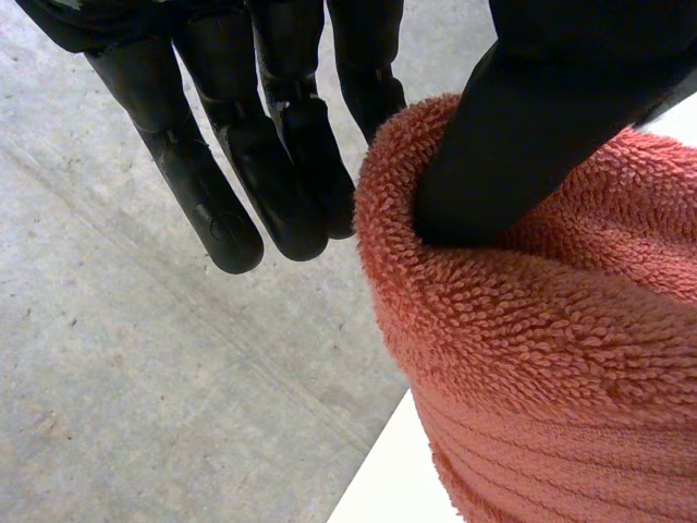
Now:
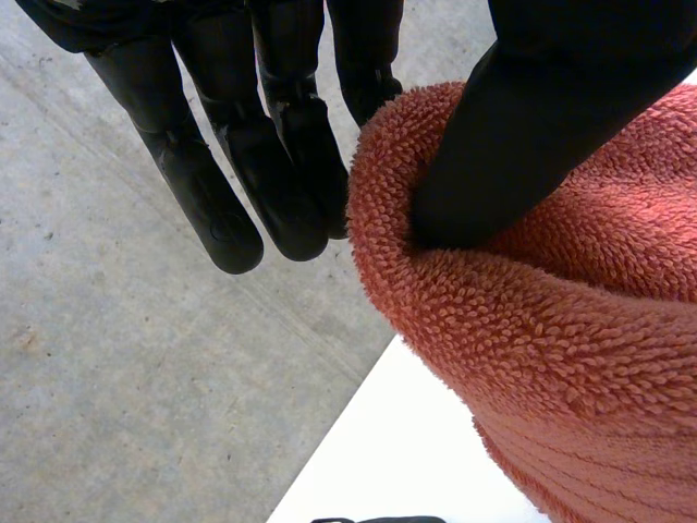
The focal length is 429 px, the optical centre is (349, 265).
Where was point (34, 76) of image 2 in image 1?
[63, 176]
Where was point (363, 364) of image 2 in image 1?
[369, 433]
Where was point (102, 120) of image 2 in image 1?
[123, 212]
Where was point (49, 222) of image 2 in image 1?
[73, 310]
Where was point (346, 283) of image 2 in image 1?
[351, 354]
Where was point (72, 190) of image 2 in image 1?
[94, 278]
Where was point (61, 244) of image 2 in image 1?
[84, 330]
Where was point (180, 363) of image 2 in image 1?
[193, 440]
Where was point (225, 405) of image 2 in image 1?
[237, 481]
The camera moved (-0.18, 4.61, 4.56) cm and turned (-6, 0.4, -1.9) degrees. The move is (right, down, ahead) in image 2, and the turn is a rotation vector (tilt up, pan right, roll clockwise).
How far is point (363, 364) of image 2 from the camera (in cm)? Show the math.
Match in image 1: (369, 433)
Lens distortion: small
Without the rotation = (369, 433) rotated by (6, -0.4, 1.9) degrees = (361, 384)
Shift in y = 384 - 364 = 20 px
Pixels from centre = 384 - 265 = 119 px
Depth = (focal length * move down - pixels from centre * move ahead) / shift = (429 * 4.61 - 119 * 4.56) / 20 = (1977.69 - 542.64) / 20 = 1435.05 / 20 = 71.8 cm
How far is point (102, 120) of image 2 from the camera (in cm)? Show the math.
Match in image 1: (123, 212)
Lens distortion: small
Without the rotation = (123, 212) rotated by (6, -0.4, 1.9) degrees = (117, 158)
Shift in y = 158 - 120 = 38 px
Pixels from centre = 158 - 265 = -107 px
Depth = (focal length * move down - pixels from centre * move ahead) / shift = (429 * 4.61 - (-107) * 4.56) / 38 = (1977.69 - (-487.92)) / 38 = 2465.61 / 38 = 64.9 cm
